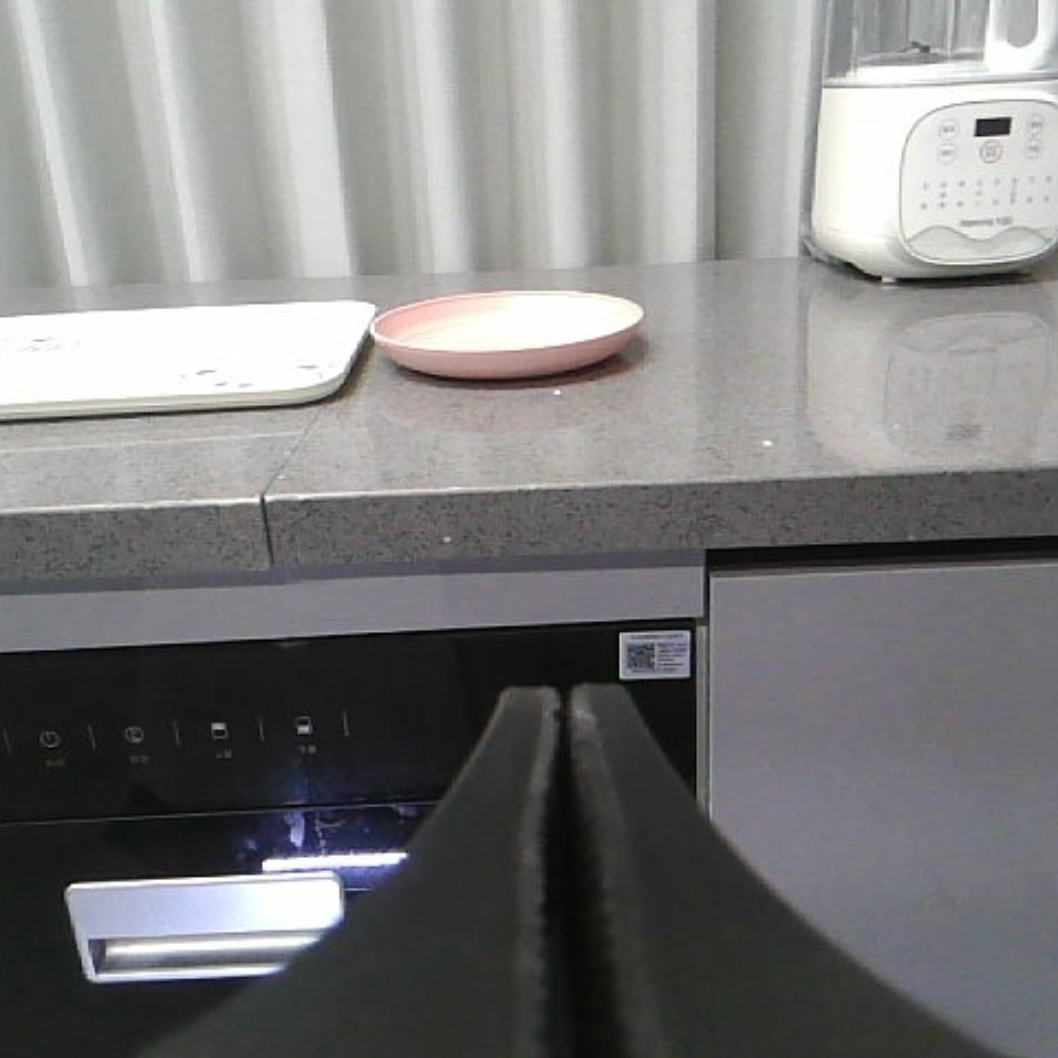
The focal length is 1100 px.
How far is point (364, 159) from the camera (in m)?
1.121
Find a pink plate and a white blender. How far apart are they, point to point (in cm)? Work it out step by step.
Pink plate: pixel (505, 331), depth: about 83.7 cm
White blender: pixel (946, 126), depth: about 89.0 cm
Difference across the image: about 39.2 cm
Depth difference = 89.0 - 83.7 = 5.3 cm
Total distance = sqrt(difference across the image^2 + depth difference^2) = sqrt(39.2^2 + 5.3^2) = 39.6 cm
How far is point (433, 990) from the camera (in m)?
0.065
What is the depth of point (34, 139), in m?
1.127
